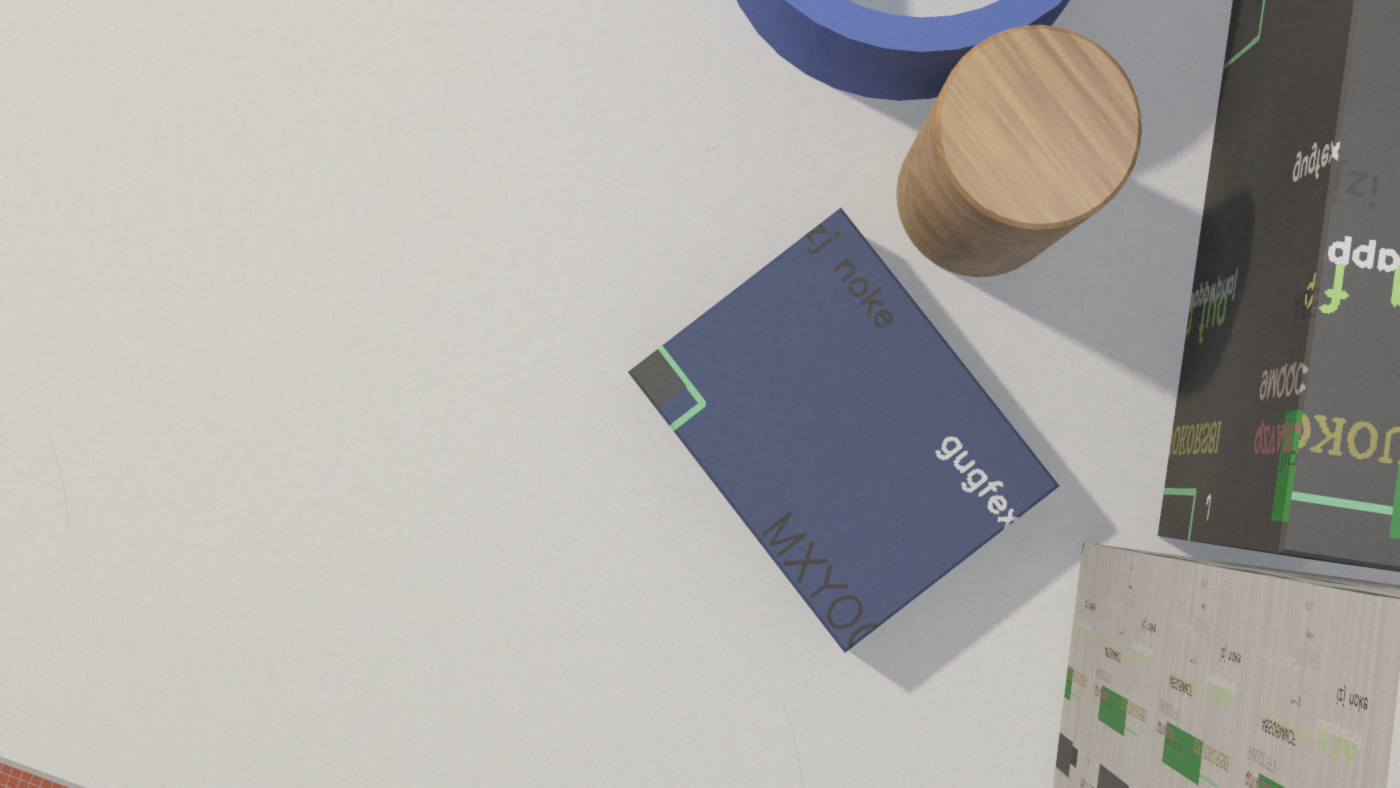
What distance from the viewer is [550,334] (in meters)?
0.416

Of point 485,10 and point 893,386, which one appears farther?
point 485,10

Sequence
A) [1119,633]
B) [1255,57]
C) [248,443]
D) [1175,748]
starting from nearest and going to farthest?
[1175,748], [1119,633], [1255,57], [248,443]

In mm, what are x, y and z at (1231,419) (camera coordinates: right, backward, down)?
(113, -363, 5)

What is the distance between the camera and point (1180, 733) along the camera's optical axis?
0.305m

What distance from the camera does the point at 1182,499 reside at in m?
0.392

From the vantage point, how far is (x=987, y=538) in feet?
1.280

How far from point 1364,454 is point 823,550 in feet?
0.400

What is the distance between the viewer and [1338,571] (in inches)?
16.12

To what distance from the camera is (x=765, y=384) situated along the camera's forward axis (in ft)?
1.289

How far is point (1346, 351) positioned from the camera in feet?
1.049

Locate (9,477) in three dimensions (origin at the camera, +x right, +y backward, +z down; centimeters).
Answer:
(-16.8, -41.7, 2.0)

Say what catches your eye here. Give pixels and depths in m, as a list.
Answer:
- cylinder (1018, 150): 0.334 m

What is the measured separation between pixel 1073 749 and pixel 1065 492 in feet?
0.201

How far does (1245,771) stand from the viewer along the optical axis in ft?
0.874

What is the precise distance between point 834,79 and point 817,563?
0.115m

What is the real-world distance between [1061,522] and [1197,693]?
115 millimetres

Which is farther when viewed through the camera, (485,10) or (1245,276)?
(485,10)
